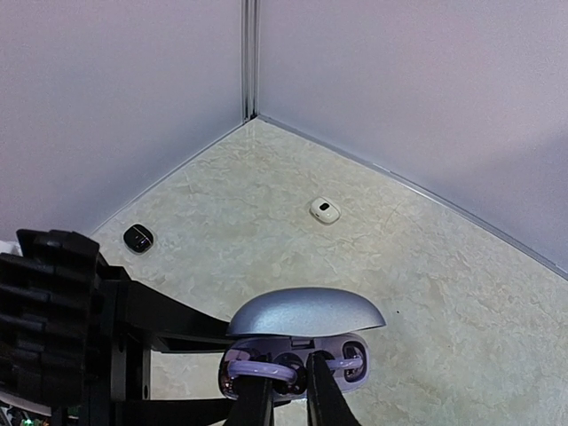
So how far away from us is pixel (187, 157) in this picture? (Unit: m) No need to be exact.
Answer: 0.69 meters.
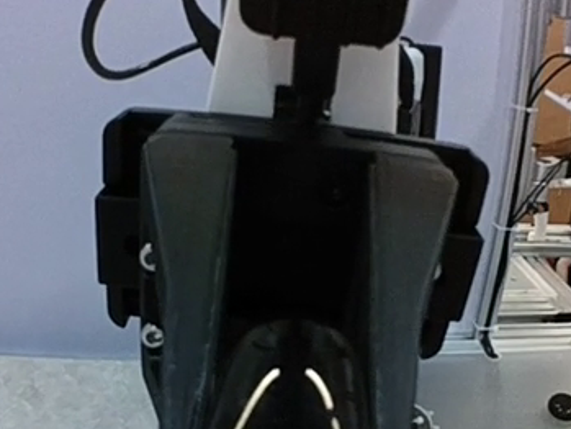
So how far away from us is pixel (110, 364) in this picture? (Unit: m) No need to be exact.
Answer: 0.78 meters.
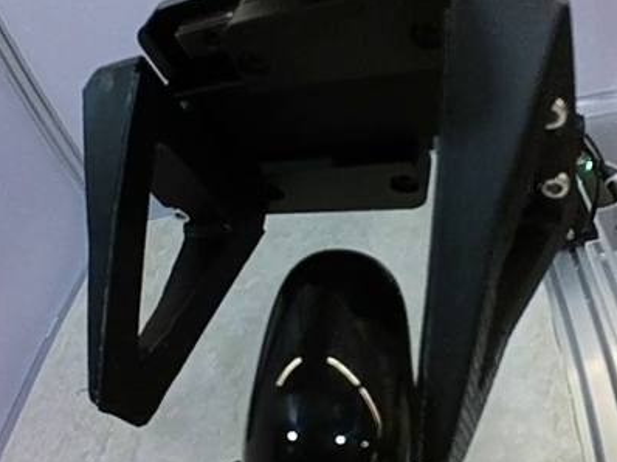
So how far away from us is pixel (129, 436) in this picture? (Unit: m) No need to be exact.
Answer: 0.57 meters.
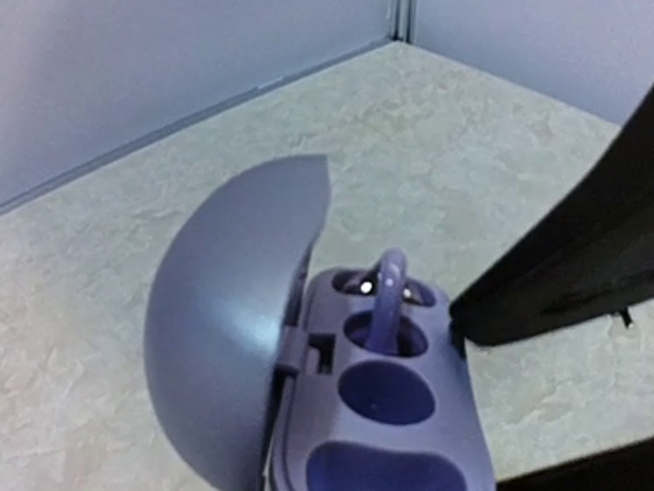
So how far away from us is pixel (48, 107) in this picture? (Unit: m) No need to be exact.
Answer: 0.57 meters.
